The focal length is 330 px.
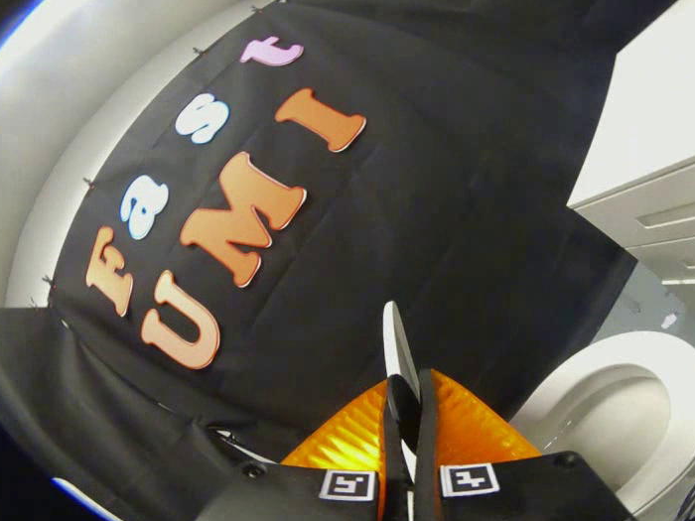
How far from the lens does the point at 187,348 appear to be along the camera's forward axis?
0.98 meters

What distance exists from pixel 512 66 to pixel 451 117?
1.191 feet

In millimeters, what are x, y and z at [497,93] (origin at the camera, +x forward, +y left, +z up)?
(882, -484, 656)

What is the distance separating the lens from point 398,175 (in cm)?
90.8

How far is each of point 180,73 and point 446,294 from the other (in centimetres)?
146.3

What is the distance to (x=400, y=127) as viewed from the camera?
91.9 cm

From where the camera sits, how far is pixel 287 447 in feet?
3.20

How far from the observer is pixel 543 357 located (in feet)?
2.82

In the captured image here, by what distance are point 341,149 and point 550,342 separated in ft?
3.15

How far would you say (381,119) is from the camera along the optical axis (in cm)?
92.8

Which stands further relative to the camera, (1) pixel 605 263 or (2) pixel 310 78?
(2) pixel 310 78

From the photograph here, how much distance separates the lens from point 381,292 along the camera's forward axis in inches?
35.40

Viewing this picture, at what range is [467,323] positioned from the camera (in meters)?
0.88

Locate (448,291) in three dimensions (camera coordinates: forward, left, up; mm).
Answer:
(883, -282, -102)

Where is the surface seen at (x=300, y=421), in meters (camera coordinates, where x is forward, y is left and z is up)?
(0.926, 0.175, -0.588)

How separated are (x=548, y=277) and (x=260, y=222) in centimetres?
88.9

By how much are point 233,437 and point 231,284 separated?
2.168 ft

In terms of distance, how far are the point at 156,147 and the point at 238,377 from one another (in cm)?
97.2

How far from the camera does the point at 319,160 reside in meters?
0.94
